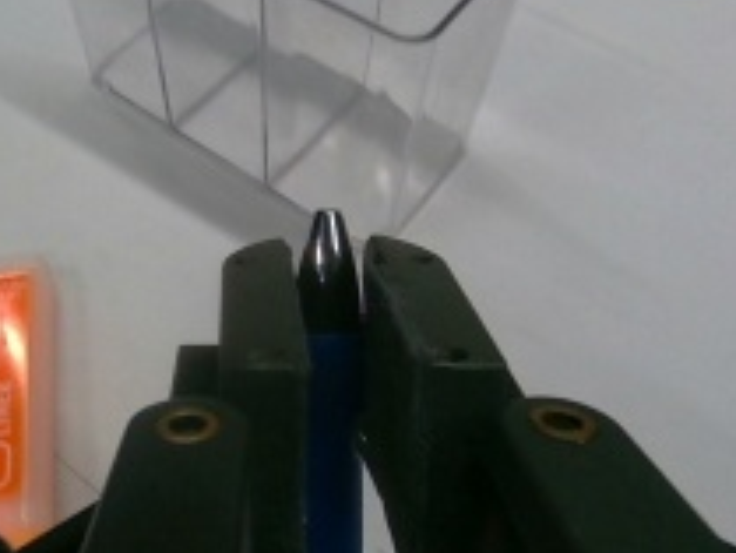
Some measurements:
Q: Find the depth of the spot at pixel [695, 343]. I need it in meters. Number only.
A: 0.235
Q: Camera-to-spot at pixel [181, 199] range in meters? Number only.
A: 0.242
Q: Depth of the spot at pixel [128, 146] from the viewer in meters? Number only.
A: 0.251
